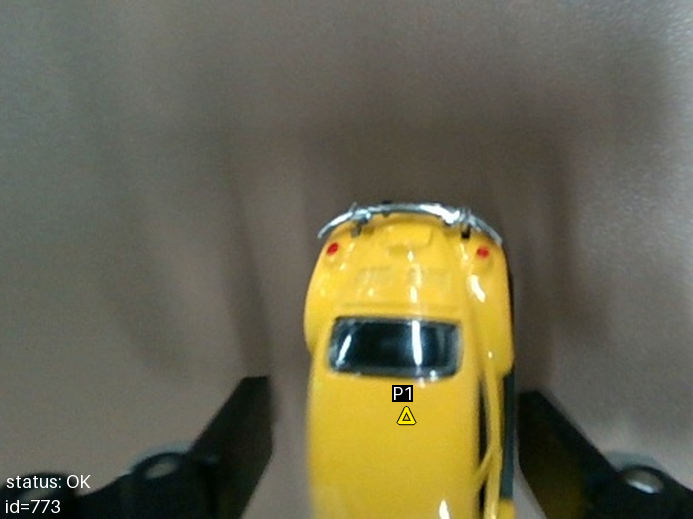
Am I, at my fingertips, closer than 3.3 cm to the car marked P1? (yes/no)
no
